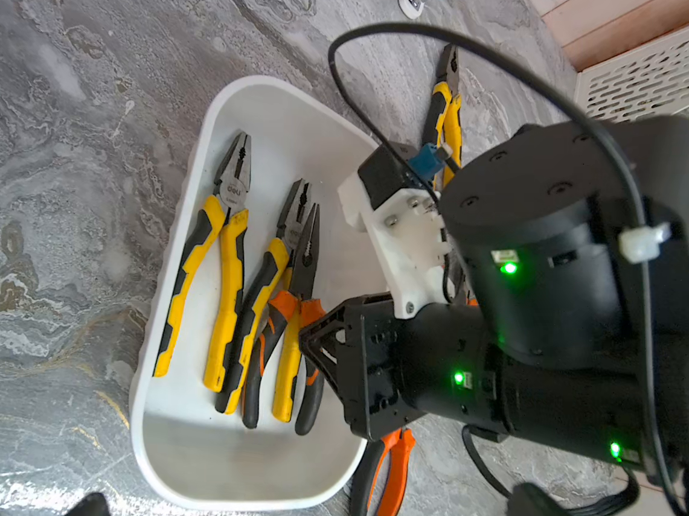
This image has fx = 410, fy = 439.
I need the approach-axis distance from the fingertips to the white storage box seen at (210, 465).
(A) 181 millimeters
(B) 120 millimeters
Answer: B
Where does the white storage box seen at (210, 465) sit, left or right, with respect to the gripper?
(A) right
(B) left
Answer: B
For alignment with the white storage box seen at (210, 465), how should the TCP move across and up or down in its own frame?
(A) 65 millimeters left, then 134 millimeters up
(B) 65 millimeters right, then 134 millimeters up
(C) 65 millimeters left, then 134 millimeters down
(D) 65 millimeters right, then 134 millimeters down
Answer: C
